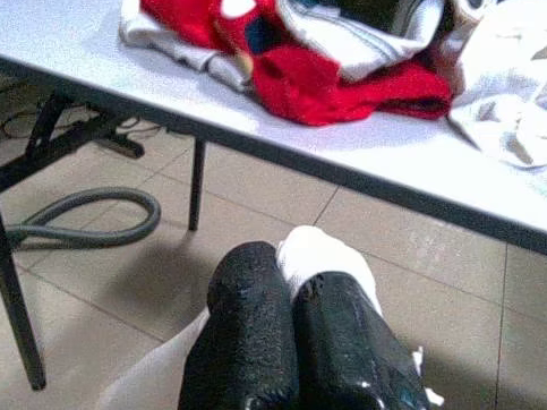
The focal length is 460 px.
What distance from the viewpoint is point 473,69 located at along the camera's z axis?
1.171 ft

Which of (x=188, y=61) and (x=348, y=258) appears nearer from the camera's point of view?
(x=348, y=258)

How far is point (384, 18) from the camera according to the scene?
36.7 cm

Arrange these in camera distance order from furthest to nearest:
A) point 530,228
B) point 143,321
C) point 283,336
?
point 143,321, point 530,228, point 283,336

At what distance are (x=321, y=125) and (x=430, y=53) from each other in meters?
0.122

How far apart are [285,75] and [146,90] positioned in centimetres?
10.6

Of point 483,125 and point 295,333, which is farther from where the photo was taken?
point 483,125

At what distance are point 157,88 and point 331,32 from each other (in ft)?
0.436

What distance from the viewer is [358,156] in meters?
0.310

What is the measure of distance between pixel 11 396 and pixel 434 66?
2.912 ft

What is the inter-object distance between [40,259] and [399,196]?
3.391 ft

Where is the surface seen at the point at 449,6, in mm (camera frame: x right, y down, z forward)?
(131, -148, 359)

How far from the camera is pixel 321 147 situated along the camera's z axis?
1.019 feet

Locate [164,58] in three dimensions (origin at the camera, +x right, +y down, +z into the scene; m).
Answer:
(-0.093, -0.125, 0.394)

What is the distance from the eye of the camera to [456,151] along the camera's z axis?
1.104ft

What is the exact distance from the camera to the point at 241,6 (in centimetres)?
33.5

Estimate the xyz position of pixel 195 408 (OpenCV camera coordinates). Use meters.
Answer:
(-0.010, 0.027, 0.058)

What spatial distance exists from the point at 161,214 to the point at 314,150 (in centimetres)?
103.9

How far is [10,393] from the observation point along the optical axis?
0.819 m

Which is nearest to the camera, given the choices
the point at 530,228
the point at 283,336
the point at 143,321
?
the point at 283,336

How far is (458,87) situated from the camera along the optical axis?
1.178 ft

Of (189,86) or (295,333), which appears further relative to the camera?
(189,86)

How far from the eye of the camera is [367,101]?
34.6 cm
